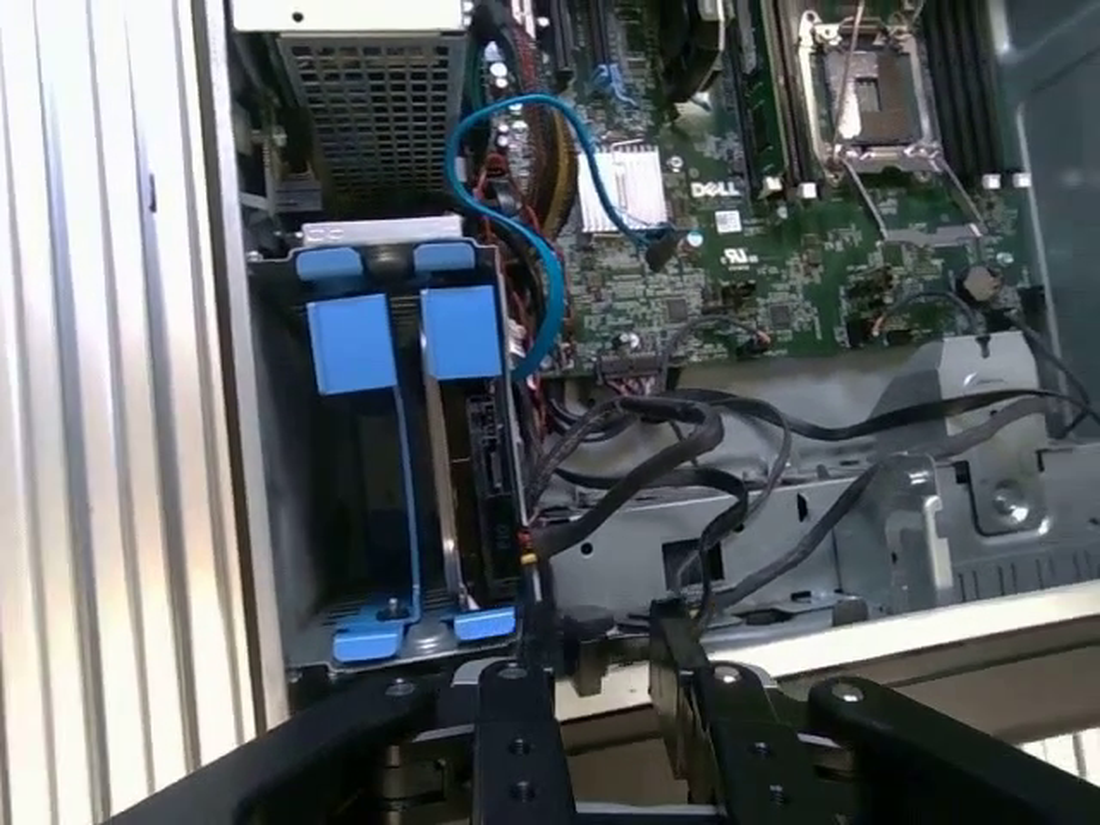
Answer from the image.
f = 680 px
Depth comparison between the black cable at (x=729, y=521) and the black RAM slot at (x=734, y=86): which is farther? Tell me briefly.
The black RAM slot sits farther back.
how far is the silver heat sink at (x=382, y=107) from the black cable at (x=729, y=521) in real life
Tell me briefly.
Approximately 0.19 metres.
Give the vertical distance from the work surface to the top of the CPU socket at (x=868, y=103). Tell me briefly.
Its top is 0.02 metres up.
